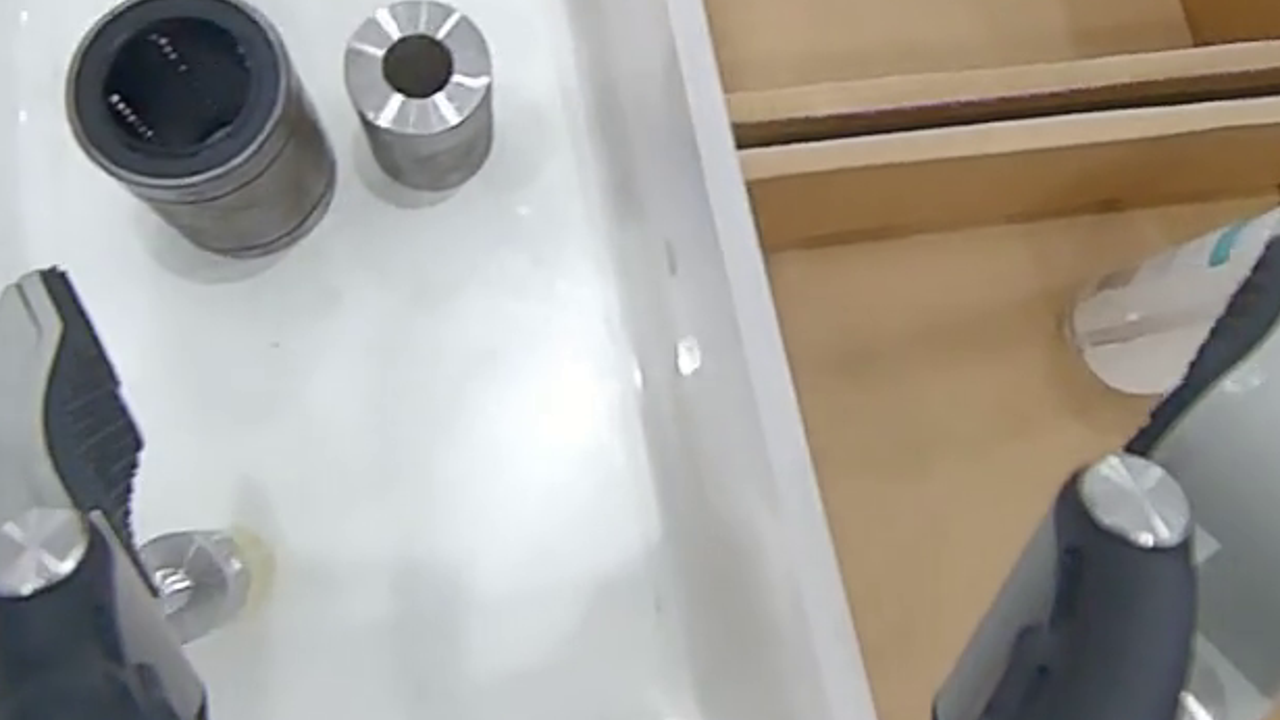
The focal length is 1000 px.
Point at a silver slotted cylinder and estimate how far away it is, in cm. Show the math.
Pixel: (419, 75)
Opposite edges: (348, 94), (492, 94)
Apparent size = 492 - 348 = 144 px
Real size ≈ 3.7 cm
Distance from the camera = focal length × real size / apparent size = 1000 × 3.7 / 144 = 25.7 cm
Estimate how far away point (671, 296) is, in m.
0.262
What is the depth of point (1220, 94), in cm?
27.9
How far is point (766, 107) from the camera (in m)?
0.247
